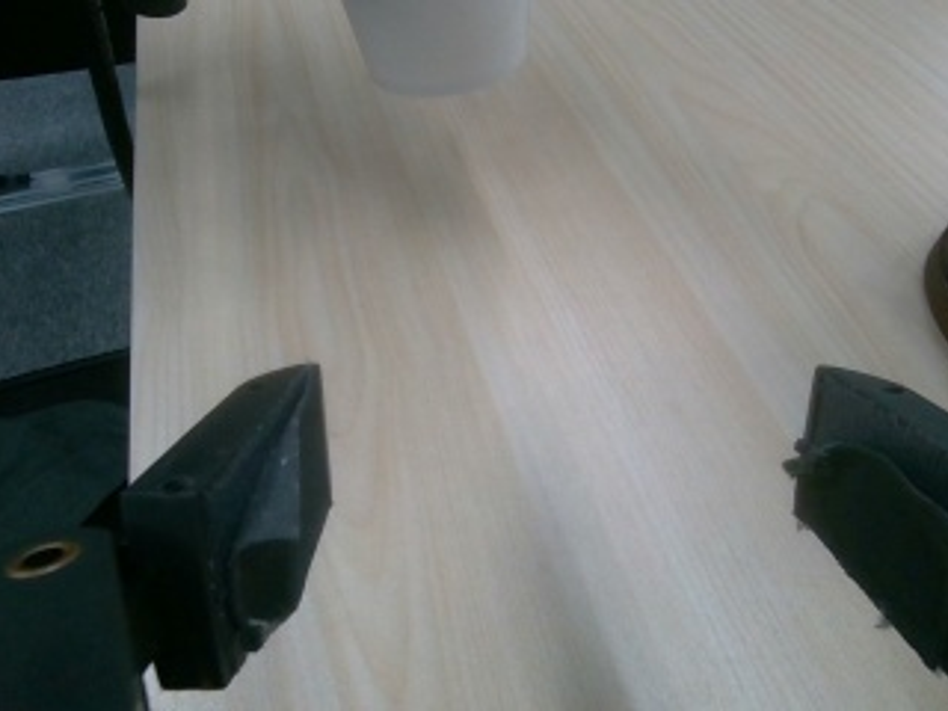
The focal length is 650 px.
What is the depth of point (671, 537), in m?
0.176
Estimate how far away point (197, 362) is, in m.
0.212
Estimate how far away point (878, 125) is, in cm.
28.7
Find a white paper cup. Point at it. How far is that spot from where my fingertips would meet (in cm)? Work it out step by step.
Where the fingertips would meet: at (553, 393), depth ≈ 11.2 cm
White paper cup: at (439, 45), depth ≈ 19.4 cm
Forward = object depth - fingertip depth = 19.4 - 11.2 = 8.2 cm
Right of the fingertips ≈ -2.8 cm
Down from the fingertips ≈ -10.0 cm
Total distance = √(forward² + right² + down²) = √(8.2² + (-2.8)² + (-10.0)²) = 13.2 cm
